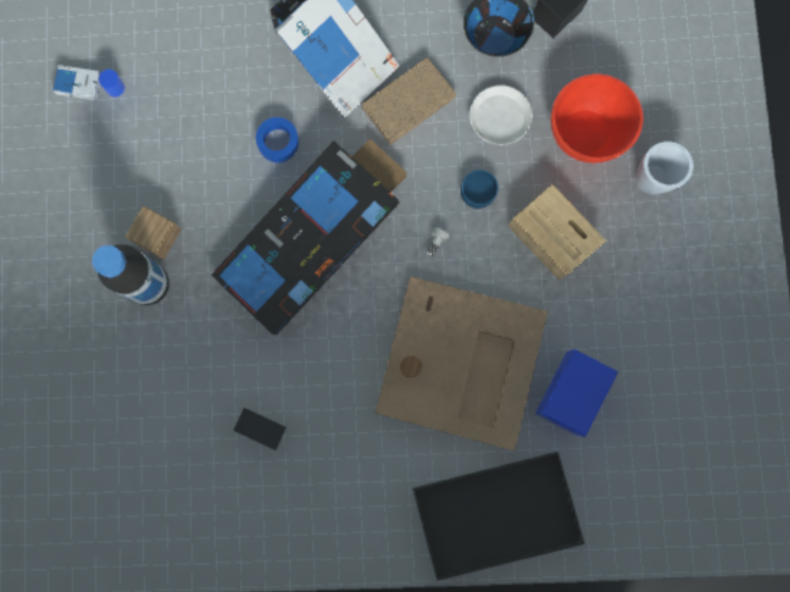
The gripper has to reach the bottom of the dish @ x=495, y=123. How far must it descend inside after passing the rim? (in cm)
1
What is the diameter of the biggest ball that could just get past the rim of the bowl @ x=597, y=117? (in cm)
9
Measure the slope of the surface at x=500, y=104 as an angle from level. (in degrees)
0
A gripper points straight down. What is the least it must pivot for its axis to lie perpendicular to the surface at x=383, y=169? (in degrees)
0
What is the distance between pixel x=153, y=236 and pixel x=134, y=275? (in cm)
10
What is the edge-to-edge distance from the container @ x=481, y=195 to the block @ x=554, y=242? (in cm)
3
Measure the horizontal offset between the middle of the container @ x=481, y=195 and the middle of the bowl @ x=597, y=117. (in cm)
14
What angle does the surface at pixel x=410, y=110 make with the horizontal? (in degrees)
0
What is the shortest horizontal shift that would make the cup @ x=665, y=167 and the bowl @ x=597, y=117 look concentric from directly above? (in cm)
9
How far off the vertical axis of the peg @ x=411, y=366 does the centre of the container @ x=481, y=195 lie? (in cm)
22
